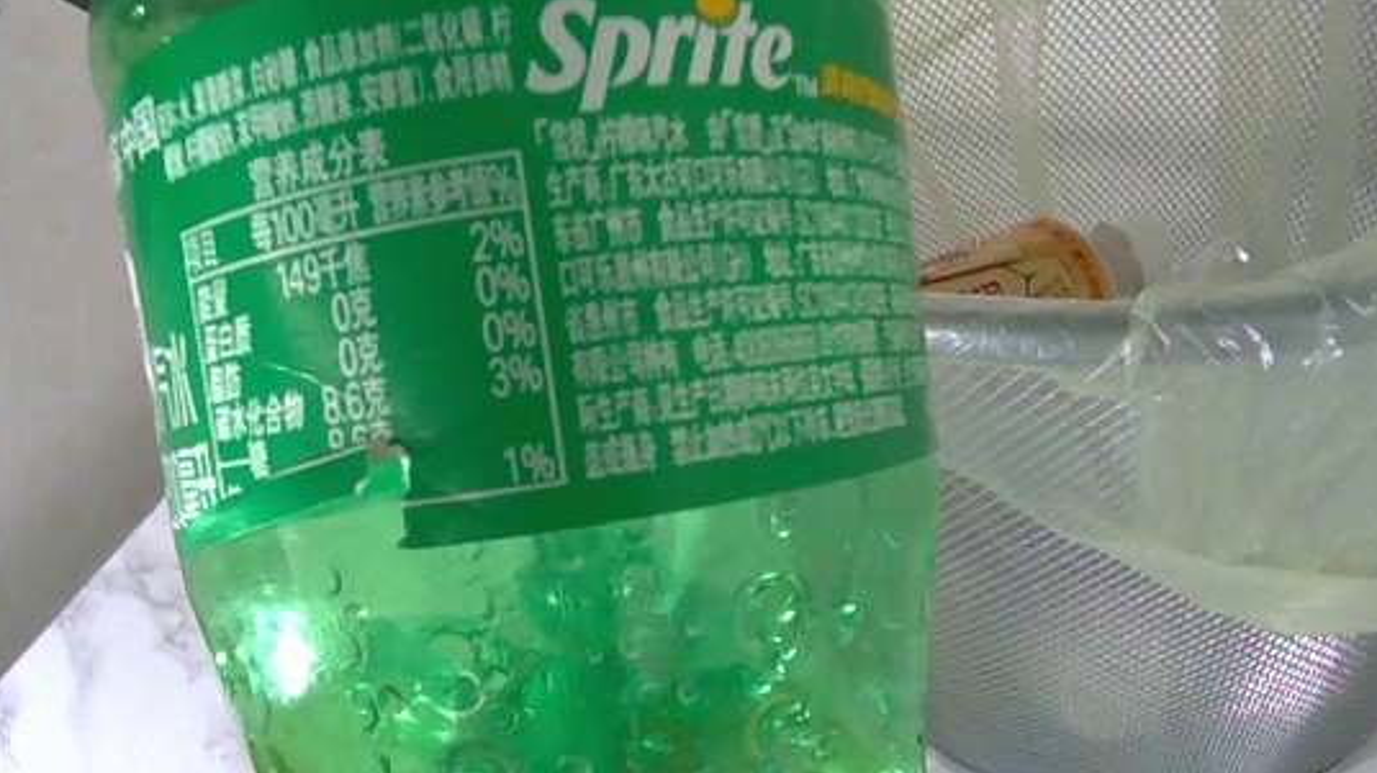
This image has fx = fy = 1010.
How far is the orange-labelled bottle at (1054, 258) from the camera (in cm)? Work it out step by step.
Physical size ≈ 7.7 cm
Edges: (945, 253), (1137, 262)
Size in pixels = sqrt((1137 - 945)^2 + (262 - 253)^2) = 192 px
Distance from the camera = focal length * physical size / size in pixels = 1010 * 7.7 / 192 = 40.5 cm
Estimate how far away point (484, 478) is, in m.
0.07
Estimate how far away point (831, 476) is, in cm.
7.5
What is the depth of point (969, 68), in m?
0.36
